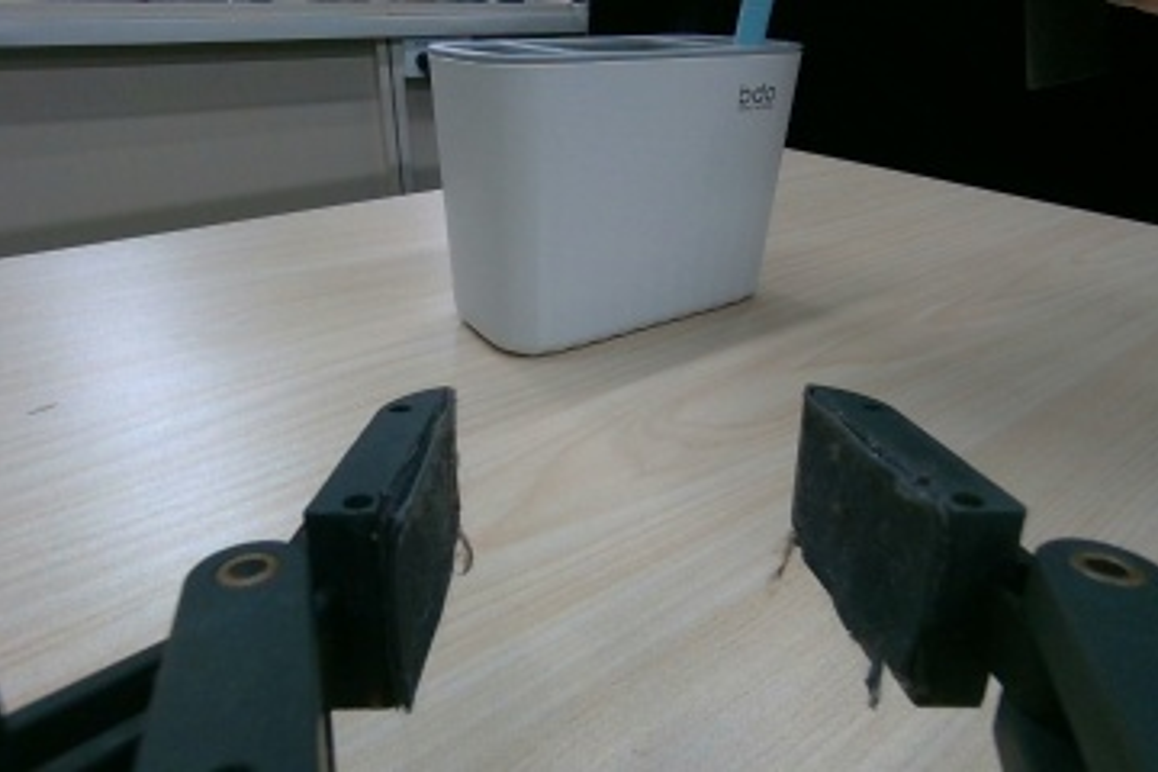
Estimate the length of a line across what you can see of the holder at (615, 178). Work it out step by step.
Real size ≈ 14.2 cm
Edge pixels: (445, 204), (779, 160)
Apparent size = √((779 - 445)² + (204 - 160)²) = 337 px
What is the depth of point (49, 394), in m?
0.253
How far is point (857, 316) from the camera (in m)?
0.321
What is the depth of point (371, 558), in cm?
7.1
